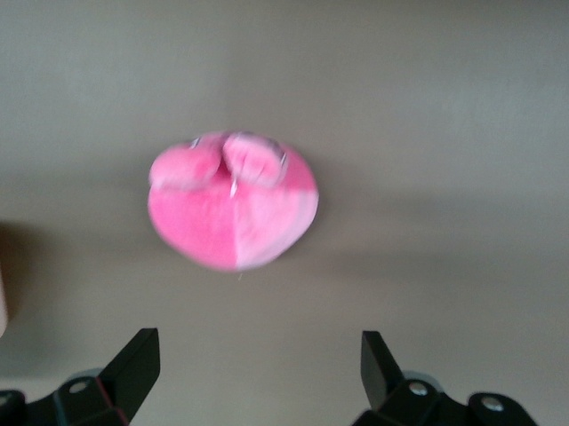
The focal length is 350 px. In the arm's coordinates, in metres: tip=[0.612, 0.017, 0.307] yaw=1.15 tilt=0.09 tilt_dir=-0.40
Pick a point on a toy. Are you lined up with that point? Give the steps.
Toy: at (234, 195)
Spot straight below the gripper: (273, 235)
Error right in the picture ≈ -0.034 m
Error up in the picture ≈ 0.045 m
Picture right, in the arm's axes = (cos(yaw), sin(yaw)) = (cos(1.15), sin(1.15)) = (0.408, 0.913)
Picture up, in the arm's axes = (-sin(yaw), cos(yaw)) = (-0.913, 0.408)
Move = error right × picture right + error up × picture up = -0.034 × (0.408, 0.913) + 0.045 × (-0.913, 0.408) = (-0.055, -0.013) m
Target = tip + move = (0.612, 0.017) + (-0.055, -0.013) = (0.557, 0.004) m
Length of the move = √((-0.055)² + (-0.013)²) = 0.057 m
Lined up (within 0.02 m)? 0.057 ≥ 0.02, so no
